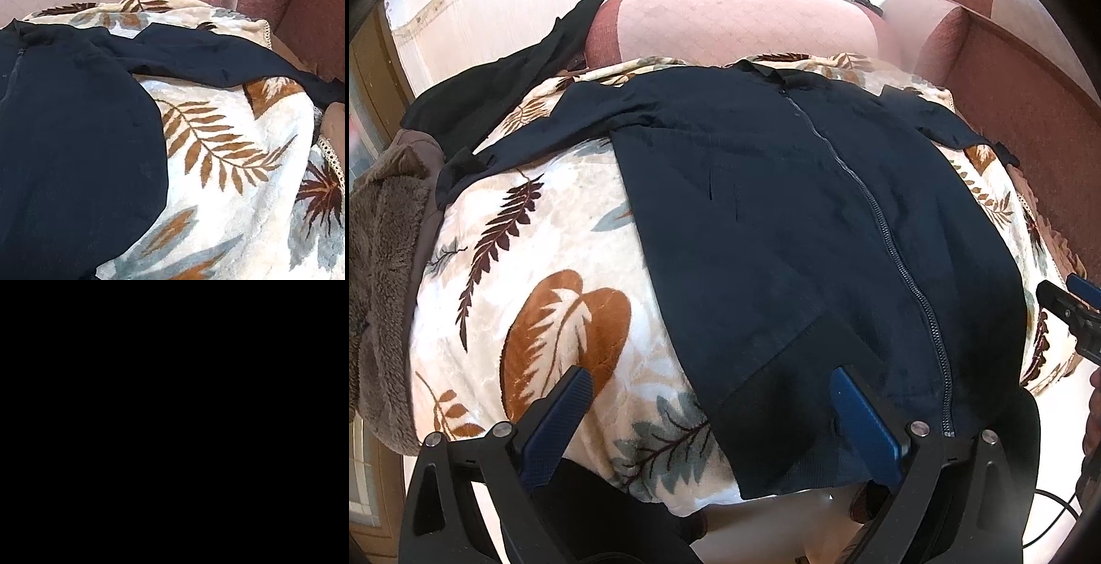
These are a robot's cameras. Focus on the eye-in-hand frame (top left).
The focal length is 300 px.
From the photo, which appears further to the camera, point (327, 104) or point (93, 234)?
point (327, 104)

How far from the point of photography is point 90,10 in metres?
0.586

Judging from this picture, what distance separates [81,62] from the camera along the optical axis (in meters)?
0.380

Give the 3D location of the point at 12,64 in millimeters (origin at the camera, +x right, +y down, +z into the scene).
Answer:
(-229, -124, 394)

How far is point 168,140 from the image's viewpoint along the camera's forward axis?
30.4 centimetres

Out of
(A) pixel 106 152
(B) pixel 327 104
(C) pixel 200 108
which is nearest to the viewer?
(A) pixel 106 152

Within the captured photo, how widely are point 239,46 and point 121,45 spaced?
0.195m

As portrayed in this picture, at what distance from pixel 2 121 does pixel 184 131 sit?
196 millimetres

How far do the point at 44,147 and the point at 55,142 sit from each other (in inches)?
0.42

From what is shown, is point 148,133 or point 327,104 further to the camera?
point 327,104

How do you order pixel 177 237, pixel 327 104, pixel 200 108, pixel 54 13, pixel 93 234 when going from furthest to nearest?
pixel 54 13 → pixel 327 104 → pixel 200 108 → pixel 177 237 → pixel 93 234

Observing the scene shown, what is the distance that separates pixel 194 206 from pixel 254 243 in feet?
0.196

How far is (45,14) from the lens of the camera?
0.583 m

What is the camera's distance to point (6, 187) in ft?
0.683

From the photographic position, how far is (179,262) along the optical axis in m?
0.199

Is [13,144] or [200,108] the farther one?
[200,108]

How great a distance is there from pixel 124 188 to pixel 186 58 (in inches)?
10.56

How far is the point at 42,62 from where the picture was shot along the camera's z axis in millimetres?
398

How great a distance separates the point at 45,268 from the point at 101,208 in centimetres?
6.1

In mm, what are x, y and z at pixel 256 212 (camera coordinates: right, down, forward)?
(71, 56, 235)

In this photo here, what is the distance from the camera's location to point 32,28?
44.7cm

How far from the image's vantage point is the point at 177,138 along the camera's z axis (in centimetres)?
30.7

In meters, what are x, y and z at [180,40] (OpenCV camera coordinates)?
(0.019, -0.161, 0.466)
